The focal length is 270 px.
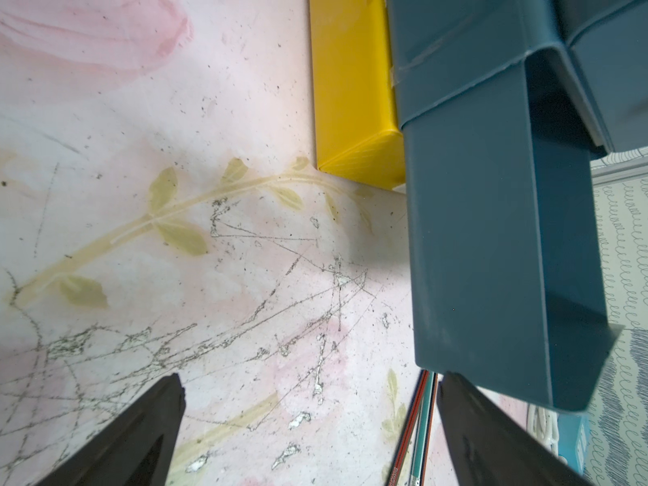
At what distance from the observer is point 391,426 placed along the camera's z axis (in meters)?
0.242

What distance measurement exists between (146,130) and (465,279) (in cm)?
18.1

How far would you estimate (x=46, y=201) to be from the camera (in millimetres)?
114

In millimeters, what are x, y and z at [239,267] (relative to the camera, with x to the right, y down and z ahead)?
(-53, 14, 170)

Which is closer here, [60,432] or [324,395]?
[60,432]

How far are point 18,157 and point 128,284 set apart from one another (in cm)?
6.7

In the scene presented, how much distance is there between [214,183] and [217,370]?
10.4 centimetres

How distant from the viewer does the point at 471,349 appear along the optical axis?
5.20 inches

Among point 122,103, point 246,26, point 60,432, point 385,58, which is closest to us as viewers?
point 60,432

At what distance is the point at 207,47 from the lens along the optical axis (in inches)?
6.84

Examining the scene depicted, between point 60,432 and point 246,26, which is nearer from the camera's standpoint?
point 60,432

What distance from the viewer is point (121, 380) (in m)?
0.125

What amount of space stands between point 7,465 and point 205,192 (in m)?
0.134

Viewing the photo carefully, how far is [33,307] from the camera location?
0.108m

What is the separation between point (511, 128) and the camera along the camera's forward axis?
0.397 feet

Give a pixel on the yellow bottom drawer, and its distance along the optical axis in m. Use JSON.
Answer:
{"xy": [352, 96], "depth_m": 0.189}

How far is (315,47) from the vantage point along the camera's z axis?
225mm

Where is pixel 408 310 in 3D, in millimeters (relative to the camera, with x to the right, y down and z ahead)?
(85, 63, 282)
